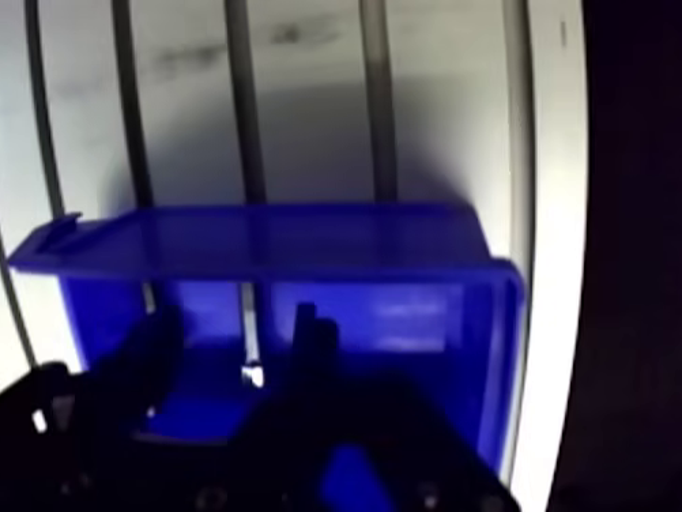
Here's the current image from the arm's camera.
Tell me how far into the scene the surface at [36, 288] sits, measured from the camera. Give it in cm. About 23.3 centimetres.
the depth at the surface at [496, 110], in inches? Its depth is about 6.9 inches.
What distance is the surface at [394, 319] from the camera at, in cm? That's 20.4 centimetres.
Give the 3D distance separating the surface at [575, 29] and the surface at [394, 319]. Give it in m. Straight line: 0.131 metres.
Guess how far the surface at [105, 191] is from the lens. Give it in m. Roughly 0.209 metres from the viewpoint.
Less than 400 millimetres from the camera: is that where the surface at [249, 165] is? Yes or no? Yes
